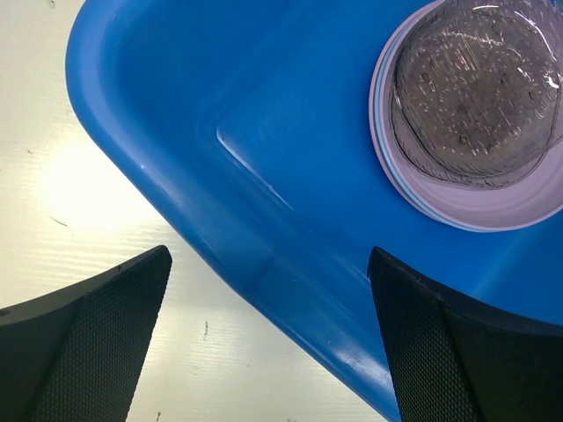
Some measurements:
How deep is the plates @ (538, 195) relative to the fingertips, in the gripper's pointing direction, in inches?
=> 4.7
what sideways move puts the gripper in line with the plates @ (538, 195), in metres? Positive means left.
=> -0.227
